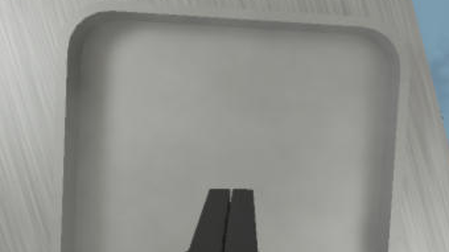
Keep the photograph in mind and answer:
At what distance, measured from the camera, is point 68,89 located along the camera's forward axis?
0.216 metres

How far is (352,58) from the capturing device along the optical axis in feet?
0.736

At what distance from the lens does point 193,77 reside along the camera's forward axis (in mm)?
228

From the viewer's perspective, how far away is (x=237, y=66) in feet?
0.746

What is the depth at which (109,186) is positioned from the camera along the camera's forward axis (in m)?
0.230

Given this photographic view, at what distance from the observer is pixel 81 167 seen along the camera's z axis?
0.758 ft

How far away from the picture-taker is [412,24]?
0.742 ft

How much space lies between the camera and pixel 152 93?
0.229 metres
